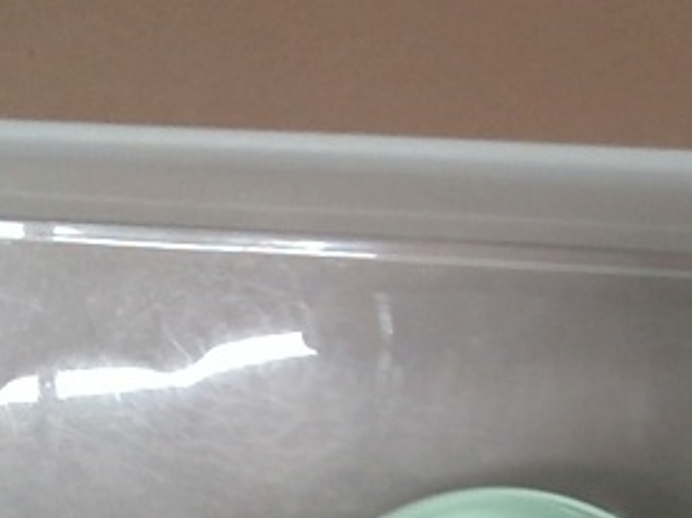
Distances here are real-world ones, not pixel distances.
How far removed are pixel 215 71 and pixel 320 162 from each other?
0.107 m

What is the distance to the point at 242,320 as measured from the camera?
28.8 cm

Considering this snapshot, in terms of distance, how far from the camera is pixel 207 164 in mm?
206

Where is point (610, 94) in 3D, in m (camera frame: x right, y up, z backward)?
(0.077, 0.047, -0.286)

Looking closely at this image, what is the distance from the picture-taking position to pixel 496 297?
283 mm

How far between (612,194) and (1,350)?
18.3 centimetres

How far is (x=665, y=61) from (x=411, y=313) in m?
0.103

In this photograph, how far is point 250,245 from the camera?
289 millimetres

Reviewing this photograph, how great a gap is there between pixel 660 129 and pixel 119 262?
16.2 centimetres

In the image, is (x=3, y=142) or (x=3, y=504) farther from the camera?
(x=3, y=504)

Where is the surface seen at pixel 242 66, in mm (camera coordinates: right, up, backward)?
(-30, 55, -296)

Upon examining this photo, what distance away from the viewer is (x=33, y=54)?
301mm

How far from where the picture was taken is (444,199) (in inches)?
9.07

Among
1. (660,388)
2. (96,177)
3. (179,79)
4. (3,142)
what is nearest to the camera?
(3,142)

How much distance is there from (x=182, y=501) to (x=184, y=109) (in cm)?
11.5

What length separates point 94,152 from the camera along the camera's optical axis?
0.666ft

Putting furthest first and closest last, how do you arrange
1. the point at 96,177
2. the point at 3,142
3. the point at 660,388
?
the point at 660,388
the point at 96,177
the point at 3,142

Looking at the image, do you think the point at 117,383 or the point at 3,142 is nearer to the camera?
the point at 3,142

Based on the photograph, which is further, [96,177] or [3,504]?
[3,504]

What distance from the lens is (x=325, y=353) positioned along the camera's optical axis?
28.5 cm

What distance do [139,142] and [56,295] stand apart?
0.376ft

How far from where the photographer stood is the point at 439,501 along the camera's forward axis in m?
0.274

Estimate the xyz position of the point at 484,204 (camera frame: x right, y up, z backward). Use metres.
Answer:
(0.033, 0.012, -0.230)
